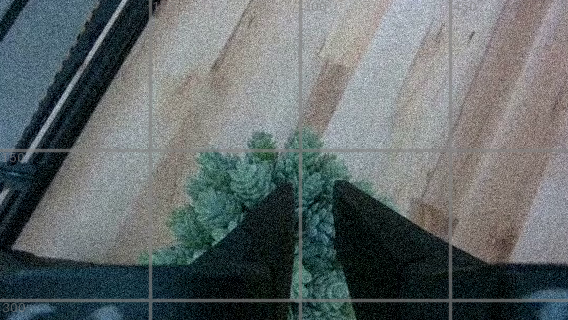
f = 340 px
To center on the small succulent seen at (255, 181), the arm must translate left.
